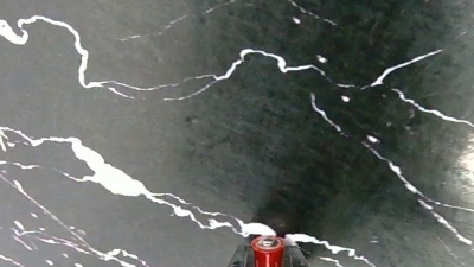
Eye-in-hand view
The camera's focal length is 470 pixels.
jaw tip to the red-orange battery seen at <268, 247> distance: 0.8 cm
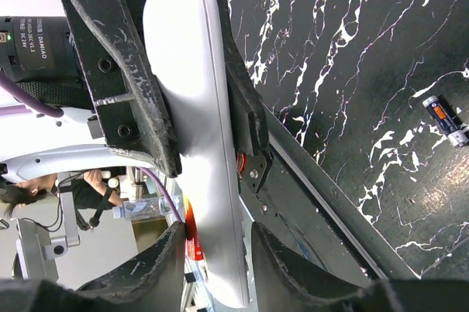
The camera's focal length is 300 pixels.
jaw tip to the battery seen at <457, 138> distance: 19.1 cm
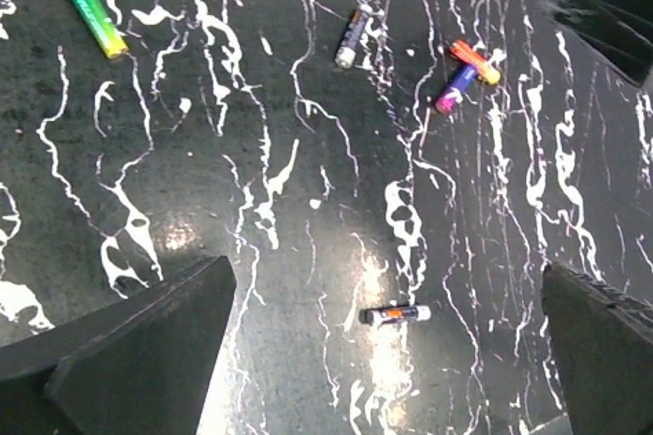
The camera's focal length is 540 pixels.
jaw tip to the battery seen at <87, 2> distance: 20.8 cm
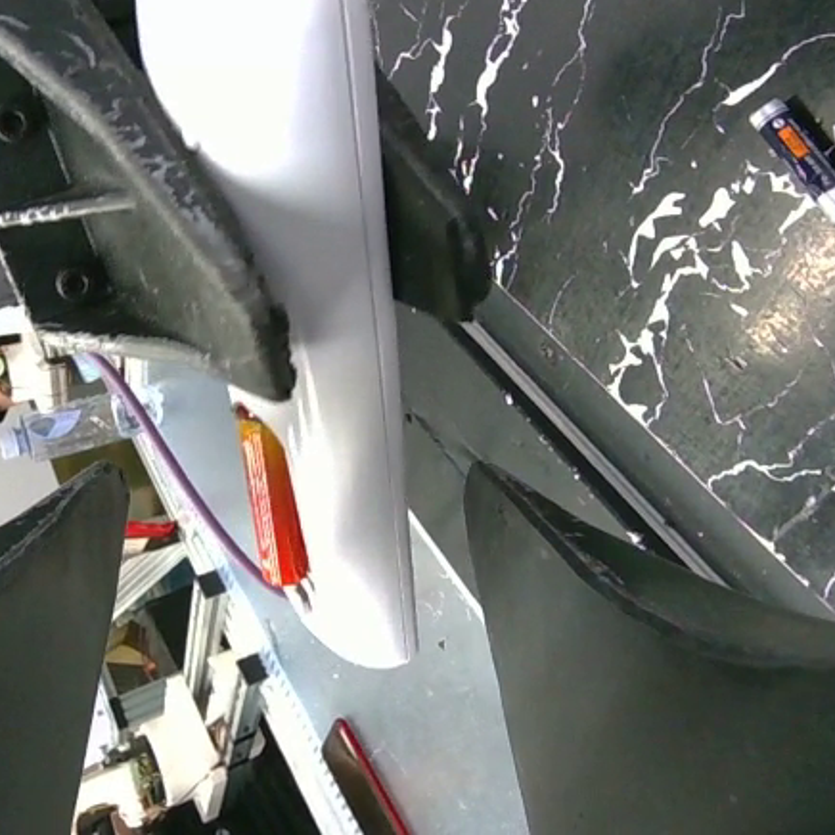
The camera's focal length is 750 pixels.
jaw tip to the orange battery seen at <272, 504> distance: 1.5 cm
